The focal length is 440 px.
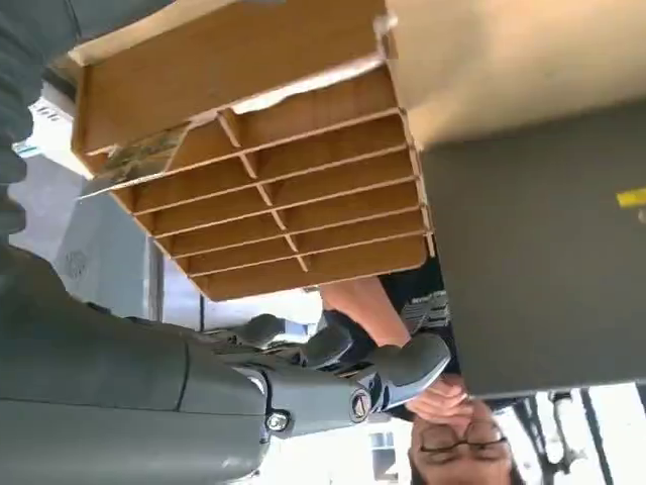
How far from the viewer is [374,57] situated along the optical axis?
0.225 m

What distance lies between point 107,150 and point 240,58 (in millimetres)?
104

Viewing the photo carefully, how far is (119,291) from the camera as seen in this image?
137.6cm

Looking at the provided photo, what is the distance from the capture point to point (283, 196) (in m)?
0.300

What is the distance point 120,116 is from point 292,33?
0.396ft

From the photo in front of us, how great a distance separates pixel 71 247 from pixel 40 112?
1.264 metres

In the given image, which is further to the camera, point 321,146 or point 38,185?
point 38,185

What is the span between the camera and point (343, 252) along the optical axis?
35.3 centimetres

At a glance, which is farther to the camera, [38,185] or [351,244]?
[38,185]

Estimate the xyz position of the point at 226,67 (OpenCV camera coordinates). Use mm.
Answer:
(-56, -102, 253)

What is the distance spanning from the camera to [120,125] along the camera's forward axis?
0.271 m

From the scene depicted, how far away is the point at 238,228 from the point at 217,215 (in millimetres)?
24

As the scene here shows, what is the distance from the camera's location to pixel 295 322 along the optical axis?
5354mm

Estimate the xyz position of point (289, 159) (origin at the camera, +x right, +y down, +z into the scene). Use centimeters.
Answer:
(-2.2, -5.4, 28.3)

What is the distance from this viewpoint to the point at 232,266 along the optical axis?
14.06 inches

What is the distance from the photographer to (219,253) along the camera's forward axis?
0.362 metres

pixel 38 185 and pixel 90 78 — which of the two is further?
pixel 38 185

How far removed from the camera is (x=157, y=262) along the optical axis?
1933 mm

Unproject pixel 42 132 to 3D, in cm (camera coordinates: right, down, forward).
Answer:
(-20.7, -8.1, 31.7)

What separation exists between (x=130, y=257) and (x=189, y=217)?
125.0cm

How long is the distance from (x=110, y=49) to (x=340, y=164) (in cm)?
17.2
